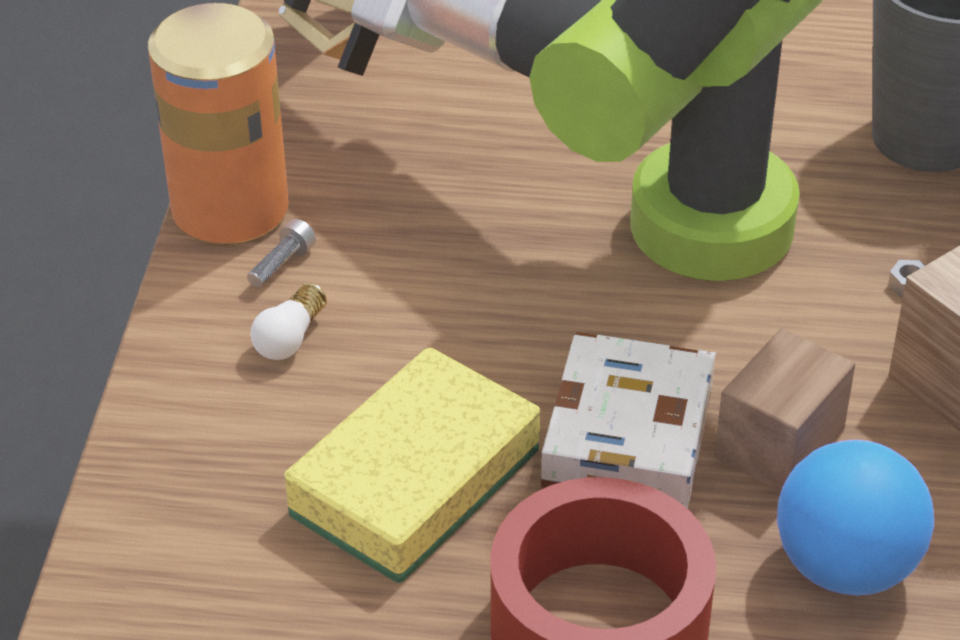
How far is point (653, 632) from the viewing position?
899 mm

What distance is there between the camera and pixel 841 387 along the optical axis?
101.6cm

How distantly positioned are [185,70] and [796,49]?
410 millimetres

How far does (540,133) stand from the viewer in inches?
48.26

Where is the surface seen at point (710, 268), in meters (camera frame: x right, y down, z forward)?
(0.125, -0.028, 1.121)

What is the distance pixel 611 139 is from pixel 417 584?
0.799 feet

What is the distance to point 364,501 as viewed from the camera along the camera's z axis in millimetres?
976

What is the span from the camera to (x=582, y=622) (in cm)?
96.3

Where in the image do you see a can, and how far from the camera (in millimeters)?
[220, 122], 1091 millimeters

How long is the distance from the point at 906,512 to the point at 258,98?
40.4 centimetres

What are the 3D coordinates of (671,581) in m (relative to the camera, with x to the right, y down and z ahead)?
(0.089, 0.122, 0.964)

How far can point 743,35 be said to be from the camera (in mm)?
1013

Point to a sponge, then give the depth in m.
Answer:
[412,463], 0.994 m

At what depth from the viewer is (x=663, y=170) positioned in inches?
45.11

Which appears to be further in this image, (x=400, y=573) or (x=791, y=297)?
(x=791, y=297)

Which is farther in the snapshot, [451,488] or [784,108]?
[784,108]

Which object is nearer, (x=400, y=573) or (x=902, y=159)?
(x=400, y=573)

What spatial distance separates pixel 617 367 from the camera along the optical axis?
1.046 meters

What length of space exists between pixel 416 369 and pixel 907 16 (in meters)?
0.335
